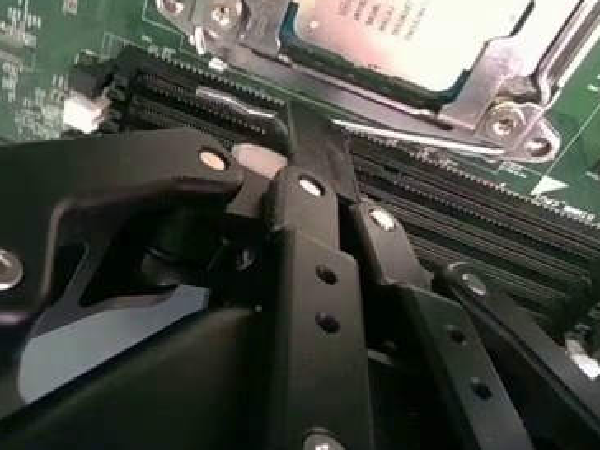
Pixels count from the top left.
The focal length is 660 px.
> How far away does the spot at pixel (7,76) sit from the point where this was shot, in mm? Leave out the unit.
174
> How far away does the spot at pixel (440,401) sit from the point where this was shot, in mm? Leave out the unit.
86
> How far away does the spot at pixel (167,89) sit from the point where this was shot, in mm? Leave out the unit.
159
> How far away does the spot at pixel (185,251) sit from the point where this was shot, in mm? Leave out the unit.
111
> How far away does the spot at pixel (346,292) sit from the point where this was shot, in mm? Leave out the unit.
94
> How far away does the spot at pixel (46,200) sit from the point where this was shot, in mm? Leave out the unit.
83
